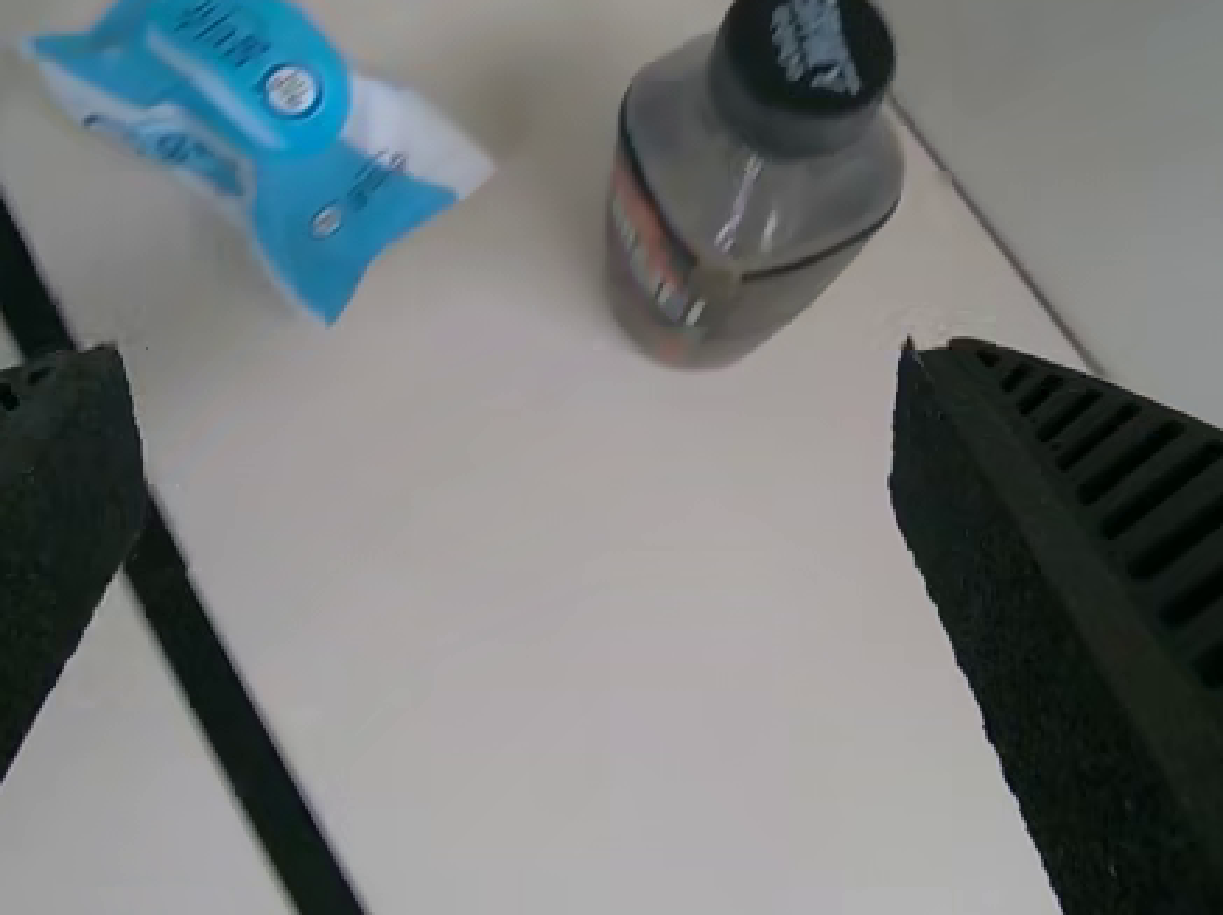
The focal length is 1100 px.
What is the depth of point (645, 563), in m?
0.36
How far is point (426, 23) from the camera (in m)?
0.42
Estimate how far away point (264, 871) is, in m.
0.32
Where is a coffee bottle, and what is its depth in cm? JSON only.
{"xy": [748, 177], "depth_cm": 25.9}
